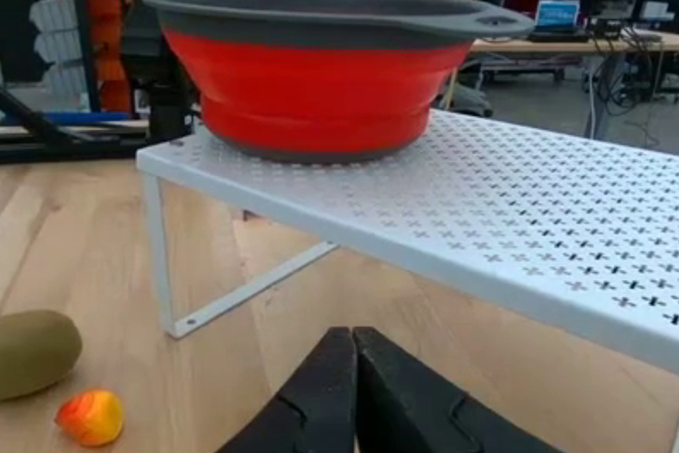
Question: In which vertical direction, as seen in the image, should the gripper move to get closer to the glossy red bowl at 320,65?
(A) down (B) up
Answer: (B)

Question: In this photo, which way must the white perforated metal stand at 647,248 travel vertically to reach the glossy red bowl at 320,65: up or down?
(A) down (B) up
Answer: (B)

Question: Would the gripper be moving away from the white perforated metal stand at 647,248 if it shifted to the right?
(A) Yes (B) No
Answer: (B)

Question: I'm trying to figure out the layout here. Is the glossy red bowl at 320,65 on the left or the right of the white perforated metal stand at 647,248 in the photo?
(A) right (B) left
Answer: (B)

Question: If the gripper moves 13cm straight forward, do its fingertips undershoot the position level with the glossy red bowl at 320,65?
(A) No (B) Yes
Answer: (B)

